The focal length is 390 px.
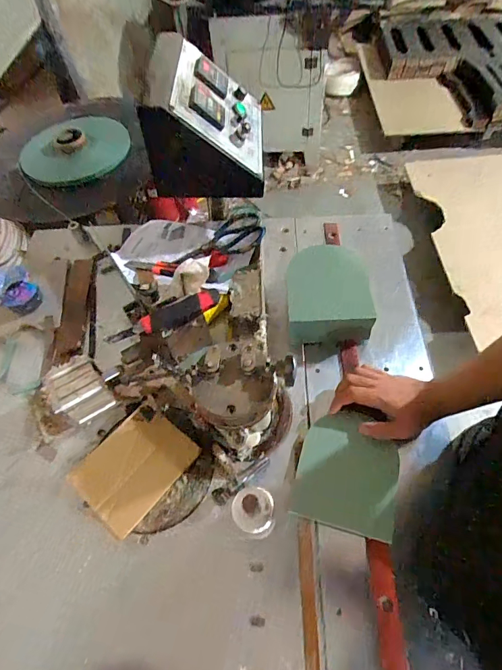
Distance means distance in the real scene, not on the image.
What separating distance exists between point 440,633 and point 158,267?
0.751 metres

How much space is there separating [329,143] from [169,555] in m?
2.381

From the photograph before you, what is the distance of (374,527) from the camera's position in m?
0.558

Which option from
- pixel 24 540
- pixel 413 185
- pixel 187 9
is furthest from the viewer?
pixel 413 185

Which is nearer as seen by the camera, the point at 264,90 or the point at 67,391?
the point at 67,391

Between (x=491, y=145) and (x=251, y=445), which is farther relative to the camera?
(x=491, y=145)

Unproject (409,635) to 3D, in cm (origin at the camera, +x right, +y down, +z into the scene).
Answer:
(20.3, 38.5, 50.1)

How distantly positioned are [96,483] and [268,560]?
0.283 metres

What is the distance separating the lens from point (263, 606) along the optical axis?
0.519 metres

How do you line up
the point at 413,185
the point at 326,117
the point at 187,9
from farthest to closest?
1. the point at 326,117
2. the point at 413,185
3. the point at 187,9

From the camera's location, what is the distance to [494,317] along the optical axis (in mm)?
1574

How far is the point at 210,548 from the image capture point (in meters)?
0.556

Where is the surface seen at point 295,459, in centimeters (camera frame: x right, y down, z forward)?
(6.9, 19.5, 61.3)

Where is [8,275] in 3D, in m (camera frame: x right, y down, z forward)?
(-0.476, -0.116, 0.767)

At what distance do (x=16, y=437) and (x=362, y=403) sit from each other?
1.880 feet

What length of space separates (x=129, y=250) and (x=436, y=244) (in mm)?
1425

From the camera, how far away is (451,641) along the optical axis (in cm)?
48.7

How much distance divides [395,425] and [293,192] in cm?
188.0

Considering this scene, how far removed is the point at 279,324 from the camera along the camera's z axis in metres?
0.753

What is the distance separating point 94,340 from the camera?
77.1cm

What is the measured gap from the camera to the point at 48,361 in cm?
73.8

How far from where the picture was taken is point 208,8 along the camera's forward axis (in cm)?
152.6

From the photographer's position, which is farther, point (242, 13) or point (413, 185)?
point (413, 185)
